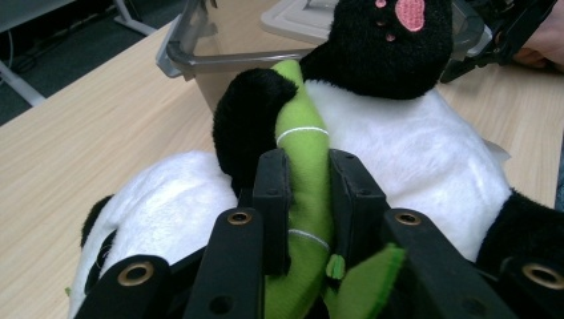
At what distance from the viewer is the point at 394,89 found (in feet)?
0.43

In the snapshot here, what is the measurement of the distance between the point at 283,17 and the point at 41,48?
208.0cm

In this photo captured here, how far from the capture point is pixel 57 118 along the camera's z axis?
389 millimetres

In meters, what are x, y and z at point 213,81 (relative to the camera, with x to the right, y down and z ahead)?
(-0.056, -0.064, 0.237)

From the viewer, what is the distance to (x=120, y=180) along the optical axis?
1.025ft

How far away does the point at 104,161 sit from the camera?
332 millimetres

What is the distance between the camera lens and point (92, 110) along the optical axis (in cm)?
39.3

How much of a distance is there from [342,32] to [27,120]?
45.8cm

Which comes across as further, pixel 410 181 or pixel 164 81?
pixel 164 81

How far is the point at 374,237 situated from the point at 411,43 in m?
0.10

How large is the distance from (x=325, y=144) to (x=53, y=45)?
2396 millimetres

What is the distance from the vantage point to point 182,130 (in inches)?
13.85

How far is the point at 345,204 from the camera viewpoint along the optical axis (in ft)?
0.27

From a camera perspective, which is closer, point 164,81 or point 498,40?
point 498,40

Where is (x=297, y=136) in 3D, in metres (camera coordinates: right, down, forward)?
(0.006, -0.009, 0.110)

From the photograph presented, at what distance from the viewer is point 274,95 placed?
0.413 feet

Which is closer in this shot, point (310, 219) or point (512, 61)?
point (310, 219)
